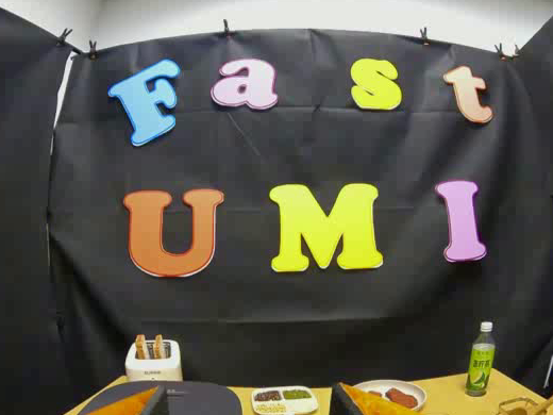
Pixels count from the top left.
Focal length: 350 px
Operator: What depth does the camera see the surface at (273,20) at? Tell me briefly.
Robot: The surface at (273,20) sits about 117.2 cm away.
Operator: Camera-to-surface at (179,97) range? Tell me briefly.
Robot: Estimated at 109.7 cm.
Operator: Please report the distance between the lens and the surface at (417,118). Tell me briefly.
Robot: 110.9 cm, roughly.
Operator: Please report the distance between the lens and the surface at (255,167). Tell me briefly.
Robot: That's 107.5 cm.
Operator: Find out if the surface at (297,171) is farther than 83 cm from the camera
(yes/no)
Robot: yes
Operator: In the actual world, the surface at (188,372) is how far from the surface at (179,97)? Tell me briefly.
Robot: The distance is about 104.7 cm.
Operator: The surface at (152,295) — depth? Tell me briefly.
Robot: 96.4 cm from the camera.
